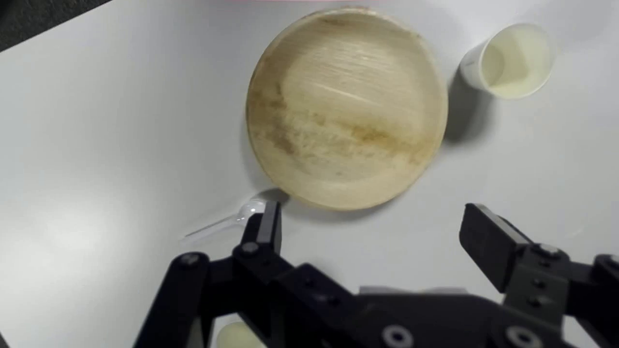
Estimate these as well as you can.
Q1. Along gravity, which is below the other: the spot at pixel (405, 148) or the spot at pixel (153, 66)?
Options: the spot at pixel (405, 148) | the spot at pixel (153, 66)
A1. the spot at pixel (153, 66)

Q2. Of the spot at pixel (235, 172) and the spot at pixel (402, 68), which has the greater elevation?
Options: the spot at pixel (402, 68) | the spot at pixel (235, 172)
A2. the spot at pixel (402, 68)

